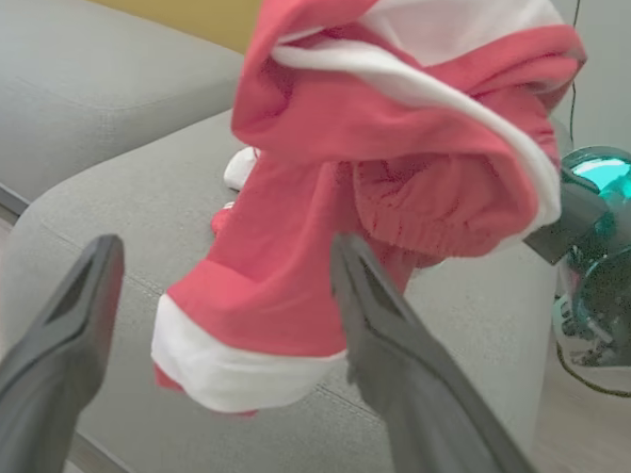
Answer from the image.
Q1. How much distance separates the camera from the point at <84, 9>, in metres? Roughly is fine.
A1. 1.17 metres

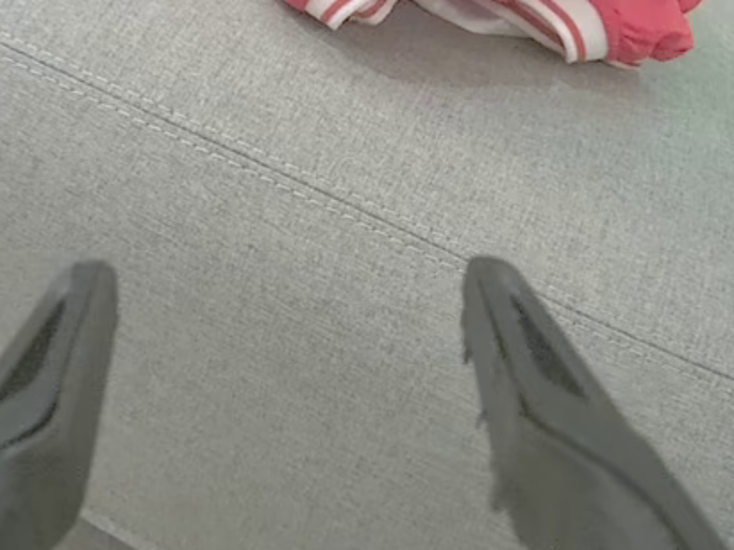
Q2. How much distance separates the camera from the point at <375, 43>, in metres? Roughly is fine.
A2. 0.36 metres

